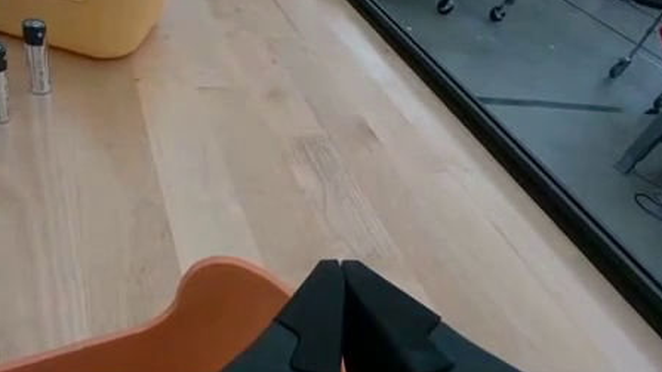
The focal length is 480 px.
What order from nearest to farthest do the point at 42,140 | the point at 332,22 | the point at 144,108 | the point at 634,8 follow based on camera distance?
the point at 42,140, the point at 144,108, the point at 332,22, the point at 634,8

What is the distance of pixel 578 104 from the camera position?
2767mm

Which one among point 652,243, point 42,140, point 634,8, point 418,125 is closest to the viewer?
point 42,140

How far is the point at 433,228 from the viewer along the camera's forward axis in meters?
0.337

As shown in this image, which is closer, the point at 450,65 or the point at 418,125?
the point at 418,125

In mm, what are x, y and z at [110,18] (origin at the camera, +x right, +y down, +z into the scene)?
(-162, -123, 341)

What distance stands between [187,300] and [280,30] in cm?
39.7

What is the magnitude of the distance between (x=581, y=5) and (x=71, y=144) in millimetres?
4753

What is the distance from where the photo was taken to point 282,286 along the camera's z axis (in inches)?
6.30

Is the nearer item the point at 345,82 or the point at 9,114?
the point at 9,114

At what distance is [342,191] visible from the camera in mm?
337

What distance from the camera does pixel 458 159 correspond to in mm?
419

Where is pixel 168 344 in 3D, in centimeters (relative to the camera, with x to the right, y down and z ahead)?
(-5.9, 5.7, 16.8)

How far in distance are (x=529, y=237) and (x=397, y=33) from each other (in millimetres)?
299

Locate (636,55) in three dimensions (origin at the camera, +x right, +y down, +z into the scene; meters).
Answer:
(2.241, -0.960, 3.687)

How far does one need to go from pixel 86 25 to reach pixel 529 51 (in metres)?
3.323

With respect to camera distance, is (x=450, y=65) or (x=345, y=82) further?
(x=450, y=65)

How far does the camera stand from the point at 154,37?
415mm

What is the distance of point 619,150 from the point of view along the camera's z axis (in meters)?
2.475

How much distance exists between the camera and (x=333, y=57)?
0.497 meters

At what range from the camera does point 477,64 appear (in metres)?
2.774

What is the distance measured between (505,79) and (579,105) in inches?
17.26

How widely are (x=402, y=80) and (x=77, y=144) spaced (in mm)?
325
